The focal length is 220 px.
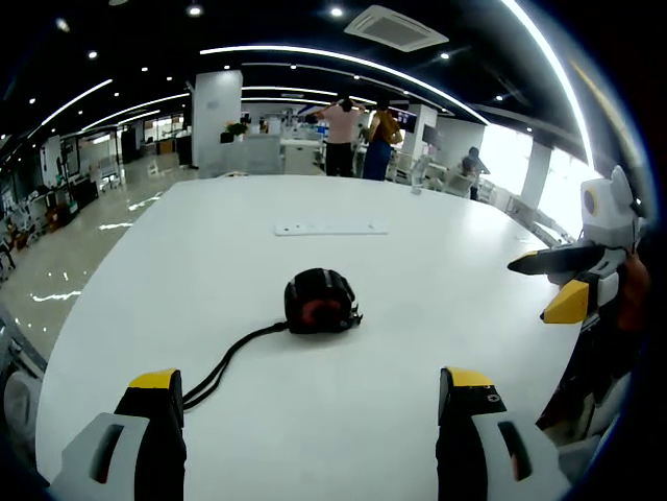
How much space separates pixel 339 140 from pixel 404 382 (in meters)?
3.097

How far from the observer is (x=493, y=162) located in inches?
144.54

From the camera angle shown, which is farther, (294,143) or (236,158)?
(294,143)

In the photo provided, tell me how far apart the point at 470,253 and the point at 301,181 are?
2.353 feet

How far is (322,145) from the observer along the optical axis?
3.352 meters

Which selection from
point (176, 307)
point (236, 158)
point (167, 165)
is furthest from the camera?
point (167, 165)

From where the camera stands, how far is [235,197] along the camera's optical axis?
2.221 feet

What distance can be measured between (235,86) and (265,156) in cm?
455.4

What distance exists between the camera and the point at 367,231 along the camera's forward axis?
567 mm

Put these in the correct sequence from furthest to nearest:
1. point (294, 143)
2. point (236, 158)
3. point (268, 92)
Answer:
point (268, 92) → point (294, 143) → point (236, 158)

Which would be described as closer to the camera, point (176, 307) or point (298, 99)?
point (176, 307)

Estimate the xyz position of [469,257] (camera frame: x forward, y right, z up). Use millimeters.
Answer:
(535, 430, 23)

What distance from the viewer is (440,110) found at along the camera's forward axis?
14.940 feet

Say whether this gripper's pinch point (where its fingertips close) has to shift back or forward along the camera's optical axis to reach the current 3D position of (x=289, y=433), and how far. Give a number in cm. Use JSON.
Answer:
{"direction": "forward", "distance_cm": 6.2}

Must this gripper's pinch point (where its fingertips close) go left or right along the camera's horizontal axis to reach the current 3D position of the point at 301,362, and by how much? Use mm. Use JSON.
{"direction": "left", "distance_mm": 27}

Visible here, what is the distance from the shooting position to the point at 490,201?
374.5 cm

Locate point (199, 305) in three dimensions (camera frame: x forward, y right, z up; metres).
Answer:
(0.302, -0.187, -0.062)

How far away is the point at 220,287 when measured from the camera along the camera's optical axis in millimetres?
340

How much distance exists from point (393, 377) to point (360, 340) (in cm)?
7.0

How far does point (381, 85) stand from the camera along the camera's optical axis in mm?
4385

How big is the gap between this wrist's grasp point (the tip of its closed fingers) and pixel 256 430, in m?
0.144

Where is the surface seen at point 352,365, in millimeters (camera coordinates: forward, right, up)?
(255, 40, -126)

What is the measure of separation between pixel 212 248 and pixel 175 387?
40.1 cm

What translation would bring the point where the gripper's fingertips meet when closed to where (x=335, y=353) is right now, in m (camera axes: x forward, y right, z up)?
(0.153, 0.015, -0.055)

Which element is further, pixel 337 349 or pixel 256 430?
pixel 337 349

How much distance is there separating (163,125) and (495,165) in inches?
336.82

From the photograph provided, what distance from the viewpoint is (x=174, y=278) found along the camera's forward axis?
1.113ft
